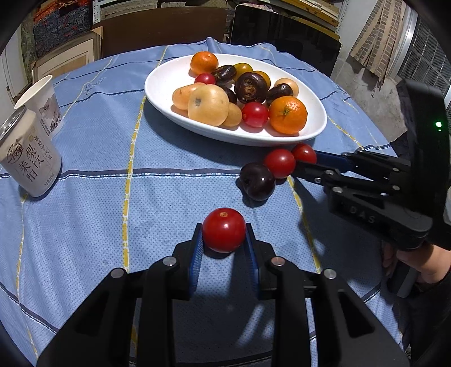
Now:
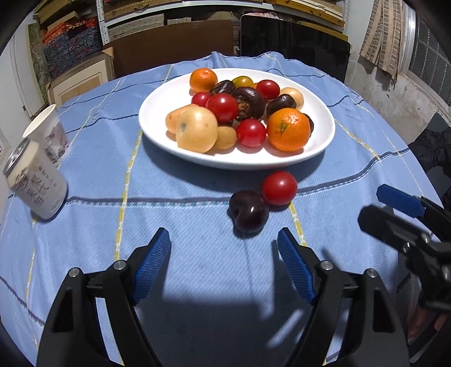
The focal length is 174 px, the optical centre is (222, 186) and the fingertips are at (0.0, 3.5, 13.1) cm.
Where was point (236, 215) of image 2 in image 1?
[246, 185]
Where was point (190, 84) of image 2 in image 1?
[191, 66]
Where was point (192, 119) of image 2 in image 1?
[208, 95]
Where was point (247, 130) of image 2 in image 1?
[252, 112]
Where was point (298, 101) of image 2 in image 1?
[295, 91]
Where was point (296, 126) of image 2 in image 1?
[297, 112]
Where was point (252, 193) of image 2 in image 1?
[261, 165]
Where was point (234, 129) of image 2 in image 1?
[240, 109]
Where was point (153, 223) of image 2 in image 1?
[163, 193]
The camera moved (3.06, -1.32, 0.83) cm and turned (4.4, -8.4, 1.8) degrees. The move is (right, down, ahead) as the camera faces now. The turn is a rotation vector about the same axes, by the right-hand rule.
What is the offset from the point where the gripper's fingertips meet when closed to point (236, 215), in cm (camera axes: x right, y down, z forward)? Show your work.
In image 1: (246, 185)
Lens distortion: small
With the camera's turn undone = (246, 185) rotated by (-4.4, 8.4, -1.8) degrees = (273, 197)
Disparity in x = 273 - 236 = 37 px
Pixels from centre = 273 - 222 = 51 px
Depth = (focal length · move right - pixels from centre · move ahead) / disparity = (174 · 3.06 - 51 · 0.83) / 37 = (532.44 - 42.33) / 37 = 490.11 / 37 = 13.2 cm
Right of the camera = (x - centre x) · depth / focal length = (236 - 222) · 13.2 / 174 = 1.1 cm
Down from the camera = (y - centre y) · depth / focal length = (215 - 186) · 13.2 / 174 = 2.2 cm
From the fingertips = (right, down, depth) - fingertips = (1.1, 2.2, 13.2) - (0.0, 3.5, 13.1) = (1.1, -1.3, 0.1) cm
Between the fingers? maybe
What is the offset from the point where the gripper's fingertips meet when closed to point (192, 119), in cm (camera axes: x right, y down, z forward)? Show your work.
In image 1: (208, 95)
Lens distortion: significant, but it mostly cancels in the depth
With the camera's turn undone = (208, 95) rotated by (-4.4, 8.4, -1.8) degrees = (231, 112)
Disparity in x = 231 - 192 = 39 px
Pixels from centre = 231 - 222 = 9 px
Depth = (focal length · move right - pixels from centre · move ahead) / disparity = (174 · 3.06 - 9 · 0.83) / 39 = (532.44 - 7.47) / 39 = 524.97 / 39 = 13.5 cm
Right of the camera ≈ -2.5 cm
Down from the camera ≈ -5.5 cm
From the fingertips = (right, down, depth) - fingertips = (-2.5, -5.5, 13.5) - (0.0, 3.5, 13.1) = (-2.5, -9.0, 0.4) cm
Between the fingers? no
